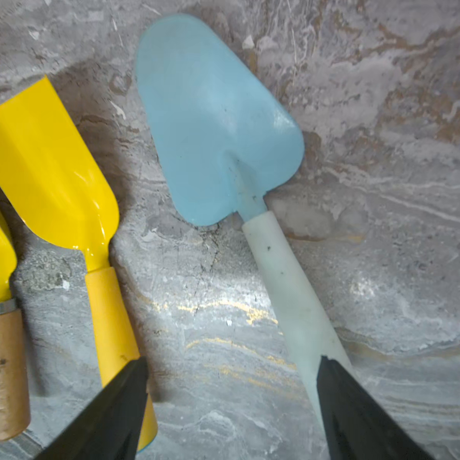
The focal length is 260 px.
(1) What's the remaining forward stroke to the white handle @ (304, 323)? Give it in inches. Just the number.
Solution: 1.0
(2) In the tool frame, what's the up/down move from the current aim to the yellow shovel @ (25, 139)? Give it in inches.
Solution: up: 2.5
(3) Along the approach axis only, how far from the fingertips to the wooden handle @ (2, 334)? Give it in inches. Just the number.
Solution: 2.7
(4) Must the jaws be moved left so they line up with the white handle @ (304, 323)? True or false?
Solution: False
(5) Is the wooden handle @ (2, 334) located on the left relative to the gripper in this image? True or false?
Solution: True
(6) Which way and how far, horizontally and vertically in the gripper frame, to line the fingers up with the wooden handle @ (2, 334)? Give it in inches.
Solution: left: 6.5 and down: 2.3
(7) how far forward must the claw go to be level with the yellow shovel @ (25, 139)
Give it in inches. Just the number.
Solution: 3.8
